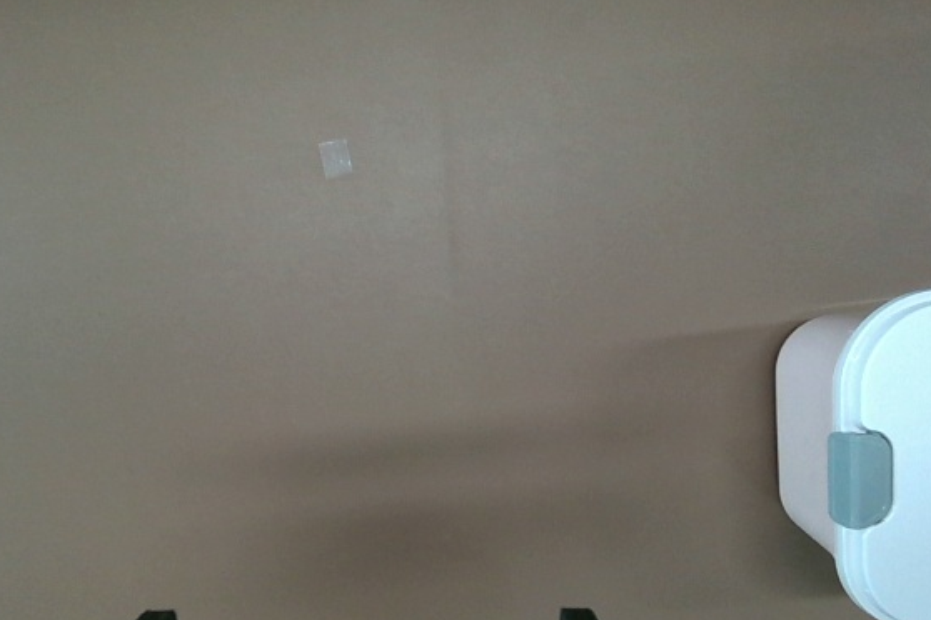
Measure the clip for me, longest side. [inches] Roughly is fine. Number only.
=> 3
Tell me the distance between the camera and the clip. [inches] Roughly is fine. Number only.
=> 17
